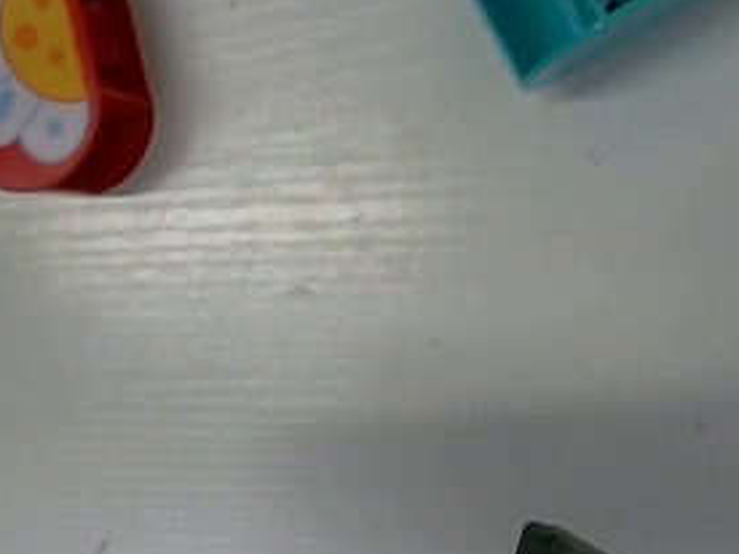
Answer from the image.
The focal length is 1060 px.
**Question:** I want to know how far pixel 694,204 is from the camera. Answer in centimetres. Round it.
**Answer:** 23 cm

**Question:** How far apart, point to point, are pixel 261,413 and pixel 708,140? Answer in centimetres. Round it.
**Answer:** 11 cm

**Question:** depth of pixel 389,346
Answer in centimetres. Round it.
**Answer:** 24 cm

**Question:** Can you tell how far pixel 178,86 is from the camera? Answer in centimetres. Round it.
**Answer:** 25 cm

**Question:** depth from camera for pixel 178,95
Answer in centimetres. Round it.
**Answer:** 25 cm

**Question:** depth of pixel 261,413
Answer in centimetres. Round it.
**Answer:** 25 cm

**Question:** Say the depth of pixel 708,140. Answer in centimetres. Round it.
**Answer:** 23 cm

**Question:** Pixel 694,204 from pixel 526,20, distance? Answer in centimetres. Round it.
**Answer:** 5 cm

